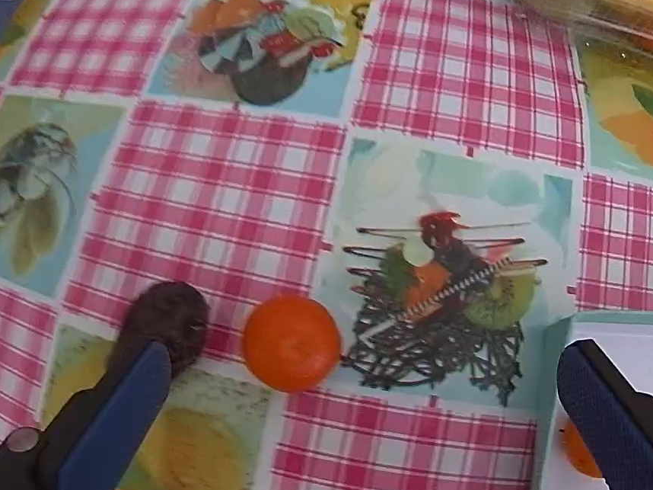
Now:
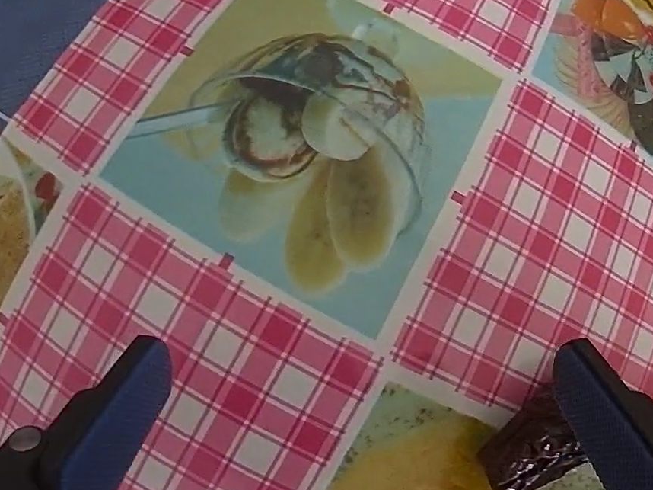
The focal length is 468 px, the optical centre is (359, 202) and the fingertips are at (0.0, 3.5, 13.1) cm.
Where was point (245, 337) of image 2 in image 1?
out of view
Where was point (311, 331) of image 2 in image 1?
[23, 301]
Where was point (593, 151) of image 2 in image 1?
[195, 125]
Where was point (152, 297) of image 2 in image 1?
out of view
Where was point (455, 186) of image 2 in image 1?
[92, 190]
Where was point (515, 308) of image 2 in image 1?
[137, 258]
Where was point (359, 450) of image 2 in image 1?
[55, 373]
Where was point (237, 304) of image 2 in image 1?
out of view
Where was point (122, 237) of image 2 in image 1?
out of view
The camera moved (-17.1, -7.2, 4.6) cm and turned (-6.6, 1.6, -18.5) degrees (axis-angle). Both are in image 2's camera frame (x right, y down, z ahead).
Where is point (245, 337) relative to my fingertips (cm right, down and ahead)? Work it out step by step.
Same point in image 1: out of view, so can't triangulate
Depth by eye ≈ 14.4 cm
Right of the camera ≈ -3.7 cm
Down from the camera ≈ 4.4 cm
Offset = (right, down, depth) - fingertips = (-3.7, 4.4, 14.4) - (0.0, 3.5, 13.1) = (-3.7, 0.9, 1.3) cm
Would closing now pinch that exact spot? maybe
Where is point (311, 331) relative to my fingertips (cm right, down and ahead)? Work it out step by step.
Same point in image 1: (23, 301)
Lens distortion: too large to triangulate
Depth by eye ≈ 14.7 cm
Right of the camera = (x - centre x) · depth / focal length = (311 - 359) · 14.7 / 468 = -1.5 cm
Down from the camera = (y - centre y) · depth / focal length = (331 - 202) · 14.7 / 468 = 4.1 cm
Offset = (right, down, depth) - fingertips = (-1.5, 4.1, 14.7) - (0.0, 3.5, 13.1) = (-1.5, 0.6, 1.6) cm
Would closing now pinch that exact spot? maybe
